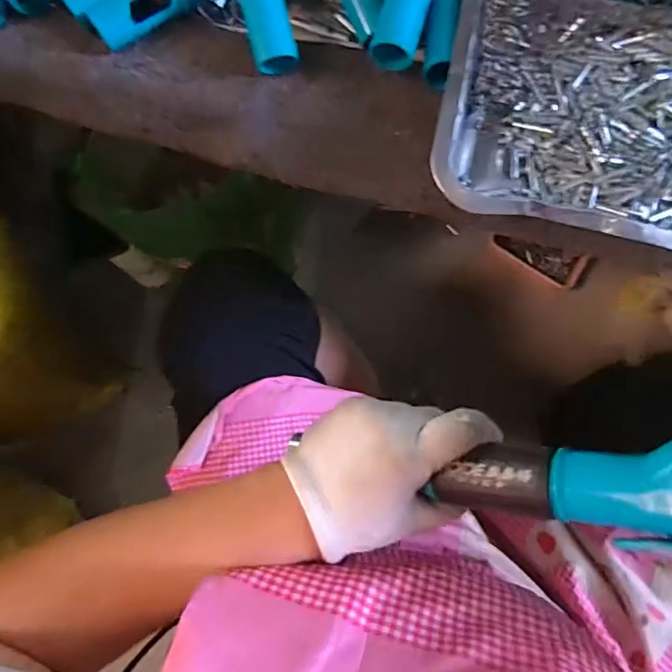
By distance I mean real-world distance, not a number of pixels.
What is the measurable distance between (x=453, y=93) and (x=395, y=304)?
745mm

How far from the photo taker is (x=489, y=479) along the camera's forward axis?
0.247m

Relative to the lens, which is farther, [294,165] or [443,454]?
[294,165]

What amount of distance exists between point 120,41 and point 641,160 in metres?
0.374

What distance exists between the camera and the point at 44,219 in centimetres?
91.2

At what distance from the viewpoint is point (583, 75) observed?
0.329m

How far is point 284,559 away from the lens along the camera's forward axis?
0.898 feet

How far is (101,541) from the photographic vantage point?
0.979 ft

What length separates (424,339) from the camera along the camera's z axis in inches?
41.11

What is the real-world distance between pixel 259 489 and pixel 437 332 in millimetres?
799

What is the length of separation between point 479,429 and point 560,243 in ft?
2.634

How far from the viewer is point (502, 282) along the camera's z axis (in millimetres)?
1003

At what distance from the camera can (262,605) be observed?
0.799ft

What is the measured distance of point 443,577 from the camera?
0.281 m

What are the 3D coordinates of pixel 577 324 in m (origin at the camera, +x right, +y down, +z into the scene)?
(0.445, -0.024, 0.900)

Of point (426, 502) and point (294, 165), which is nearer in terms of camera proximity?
point (426, 502)

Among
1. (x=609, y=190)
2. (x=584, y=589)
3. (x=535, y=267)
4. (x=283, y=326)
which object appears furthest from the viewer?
(x=535, y=267)

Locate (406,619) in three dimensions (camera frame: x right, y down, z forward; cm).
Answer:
(3.6, 13.8, 25.2)

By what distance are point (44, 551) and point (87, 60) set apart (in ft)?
1.093

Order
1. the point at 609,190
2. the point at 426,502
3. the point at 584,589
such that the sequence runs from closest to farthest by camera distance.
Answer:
the point at 426,502, the point at 609,190, the point at 584,589

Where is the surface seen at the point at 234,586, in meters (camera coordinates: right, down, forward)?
(-0.048, 0.121, 0.253)

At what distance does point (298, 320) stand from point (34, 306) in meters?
0.412

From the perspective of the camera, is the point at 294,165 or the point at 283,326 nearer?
the point at 294,165
